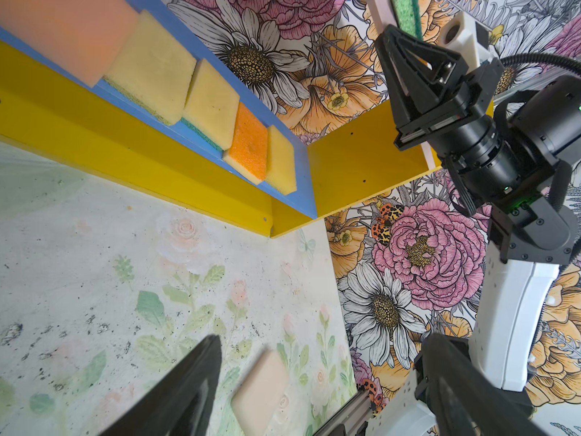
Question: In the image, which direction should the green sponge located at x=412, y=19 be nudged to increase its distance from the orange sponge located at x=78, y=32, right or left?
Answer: Right.

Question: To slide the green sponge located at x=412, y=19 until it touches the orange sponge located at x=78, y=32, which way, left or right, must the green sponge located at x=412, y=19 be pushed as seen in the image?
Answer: Left.

